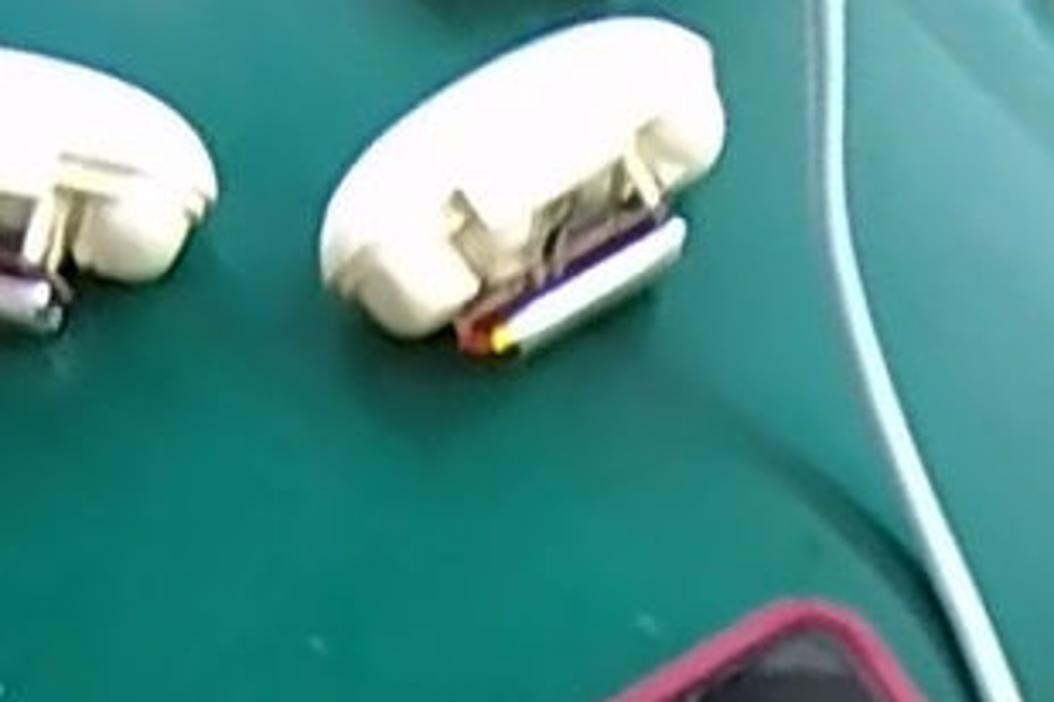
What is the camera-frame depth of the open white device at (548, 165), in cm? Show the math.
Opposite edges: (323, 284), (713, 49)
Actual size parallel to the image plane ≈ 6.9 cm
Size in pixels = sqrt((713 - 323)^2 + (284 - 49)^2) = 455 px
Focal length ≈ 2150 px
Distance = focal length * actual size / size in pixels = 2150 * 6.9 / 455 = 32.6 cm
